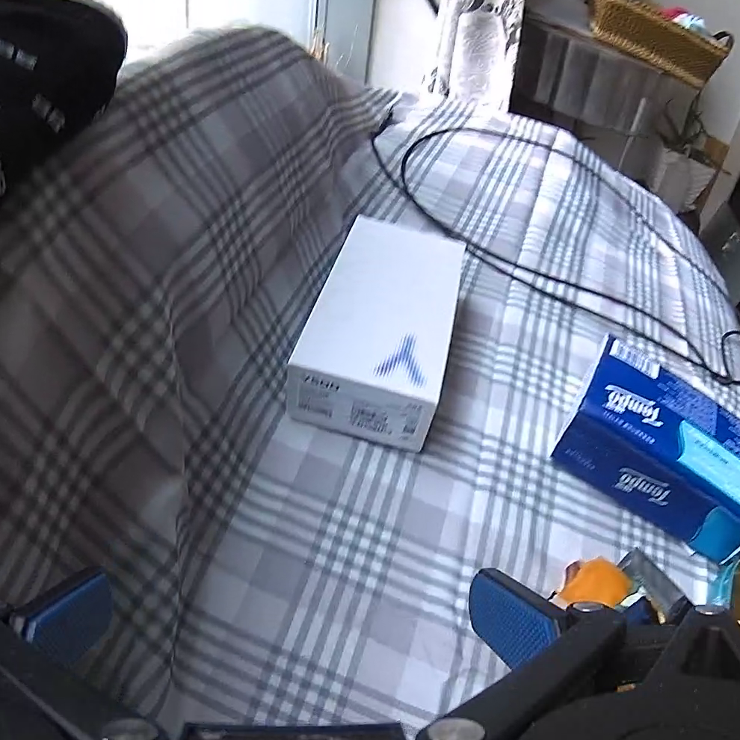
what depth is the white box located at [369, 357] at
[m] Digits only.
0.334
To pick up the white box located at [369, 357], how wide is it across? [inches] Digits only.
3.6
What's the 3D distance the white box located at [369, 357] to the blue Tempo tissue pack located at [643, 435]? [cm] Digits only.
18.1
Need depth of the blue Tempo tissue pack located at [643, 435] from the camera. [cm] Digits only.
29.8
